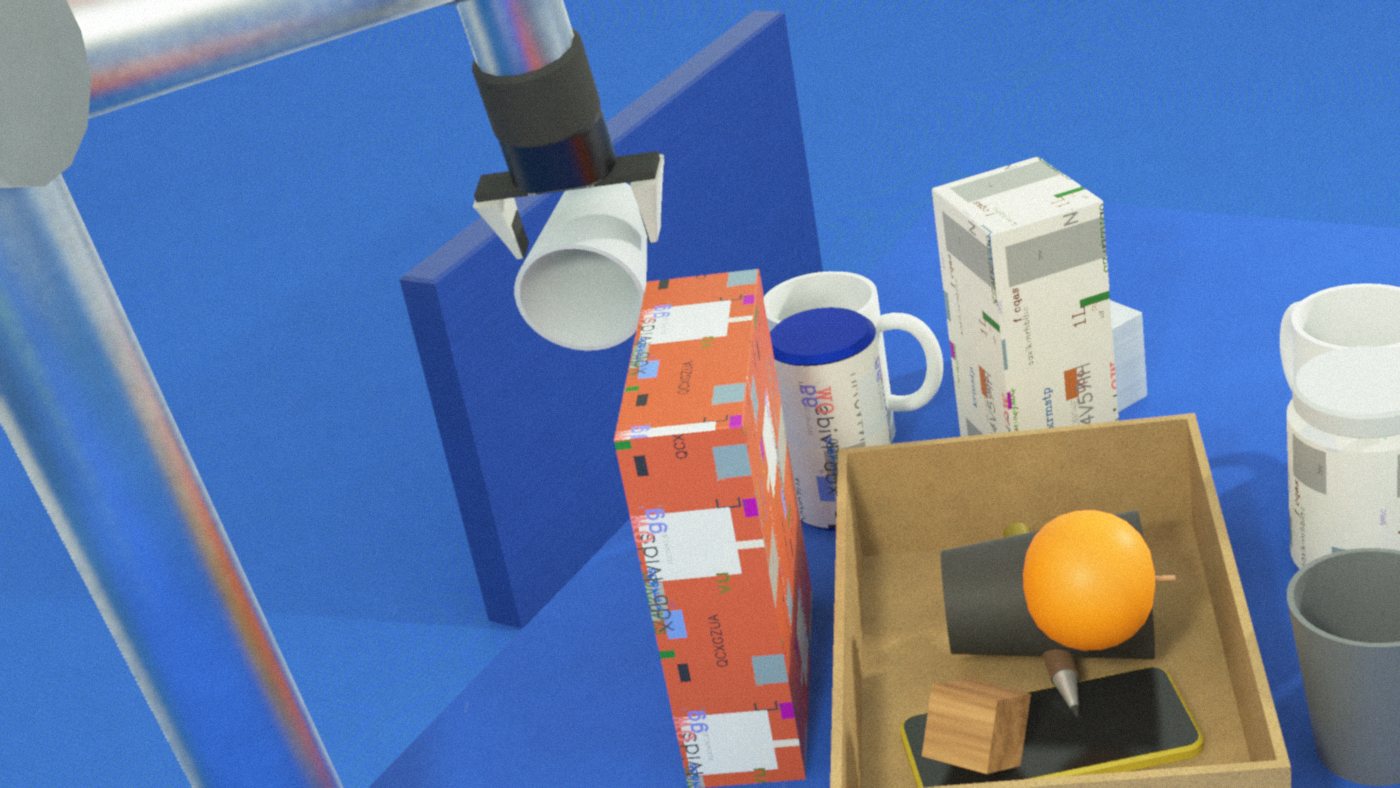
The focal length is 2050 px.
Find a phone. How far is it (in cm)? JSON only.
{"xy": [1088, 743], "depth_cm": 101.5}
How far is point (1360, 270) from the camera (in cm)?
140.7
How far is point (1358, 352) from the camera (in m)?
1.09
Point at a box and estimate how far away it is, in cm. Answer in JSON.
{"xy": [1026, 300], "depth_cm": 116.0}
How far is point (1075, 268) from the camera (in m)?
1.16
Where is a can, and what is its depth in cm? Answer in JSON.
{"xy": [827, 400], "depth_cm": 118.4}
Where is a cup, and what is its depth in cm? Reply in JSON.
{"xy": [584, 280], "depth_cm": 122.1}
